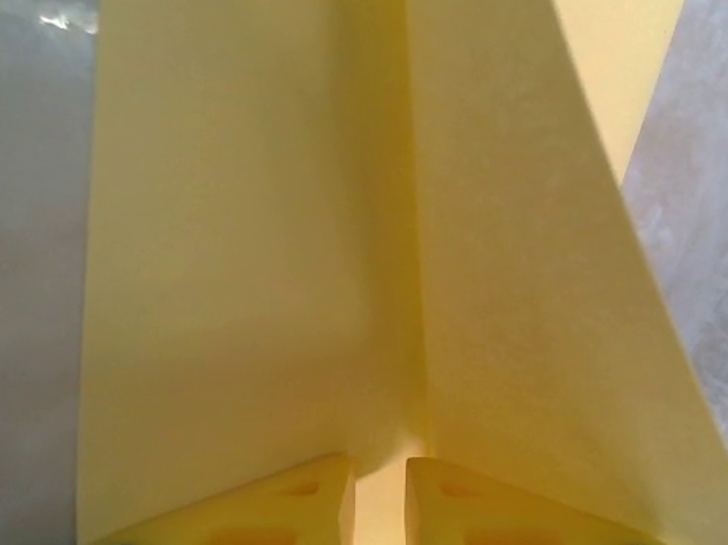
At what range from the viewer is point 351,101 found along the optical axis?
6.5cm

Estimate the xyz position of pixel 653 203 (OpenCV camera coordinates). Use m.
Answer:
(0.062, -0.015, 0.132)

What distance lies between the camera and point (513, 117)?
72 mm

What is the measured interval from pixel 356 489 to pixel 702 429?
0.05 m

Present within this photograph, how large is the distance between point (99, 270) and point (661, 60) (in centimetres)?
10.1

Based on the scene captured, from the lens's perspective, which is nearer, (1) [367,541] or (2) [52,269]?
(2) [52,269]

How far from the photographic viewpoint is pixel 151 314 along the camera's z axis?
59mm

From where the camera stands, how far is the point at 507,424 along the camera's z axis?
0.264 feet

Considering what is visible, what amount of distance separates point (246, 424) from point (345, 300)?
0.02 m

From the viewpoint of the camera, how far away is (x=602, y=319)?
0.07 metres

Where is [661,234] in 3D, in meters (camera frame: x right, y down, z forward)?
(0.069, -0.009, 0.142)

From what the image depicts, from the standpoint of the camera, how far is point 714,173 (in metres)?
0.15

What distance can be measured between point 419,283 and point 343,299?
14 mm

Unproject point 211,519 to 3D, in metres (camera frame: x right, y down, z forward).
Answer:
(-0.017, 0.028, 0.071)

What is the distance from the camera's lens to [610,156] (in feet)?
0.36

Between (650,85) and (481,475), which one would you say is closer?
(481,475)

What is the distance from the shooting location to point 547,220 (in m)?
0.07

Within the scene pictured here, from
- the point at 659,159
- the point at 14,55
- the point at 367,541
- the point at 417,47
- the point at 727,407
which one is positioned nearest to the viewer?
the point at 14,55

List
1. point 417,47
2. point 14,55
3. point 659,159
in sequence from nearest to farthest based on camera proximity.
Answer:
point 14,55 < point 417,47 < point 659,159

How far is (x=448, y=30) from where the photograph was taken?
0.07 meters

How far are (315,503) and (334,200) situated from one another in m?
0.04

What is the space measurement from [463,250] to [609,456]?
3.0 cm

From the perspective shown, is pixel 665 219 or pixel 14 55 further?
pixel 665 219
